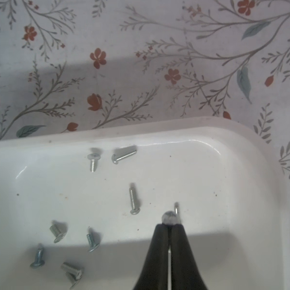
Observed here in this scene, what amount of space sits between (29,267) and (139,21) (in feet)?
0.843

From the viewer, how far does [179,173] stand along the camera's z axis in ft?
0.522

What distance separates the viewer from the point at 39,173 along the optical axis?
0.602ft

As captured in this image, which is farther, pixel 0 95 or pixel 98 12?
pixel 0 95

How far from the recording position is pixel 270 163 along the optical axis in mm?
86

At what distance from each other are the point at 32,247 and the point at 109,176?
11.0 cm

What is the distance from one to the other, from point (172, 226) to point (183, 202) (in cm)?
6.8

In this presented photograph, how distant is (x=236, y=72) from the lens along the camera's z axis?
0.474ft

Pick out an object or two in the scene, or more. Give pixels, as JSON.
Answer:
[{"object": "screw", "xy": [169, 217]}]

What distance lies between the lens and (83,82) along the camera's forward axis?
0.561 feet

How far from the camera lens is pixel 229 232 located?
0.156m

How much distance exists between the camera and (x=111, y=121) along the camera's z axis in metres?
0.169

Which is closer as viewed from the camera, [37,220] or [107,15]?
[107,15]

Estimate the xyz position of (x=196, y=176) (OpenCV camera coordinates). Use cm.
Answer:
(5.2, 2.9, 15.6)

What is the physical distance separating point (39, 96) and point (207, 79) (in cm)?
16.8

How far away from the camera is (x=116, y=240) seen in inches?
7.00

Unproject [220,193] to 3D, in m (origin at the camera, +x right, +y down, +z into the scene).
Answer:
(0.077, 0.045, 0.154)
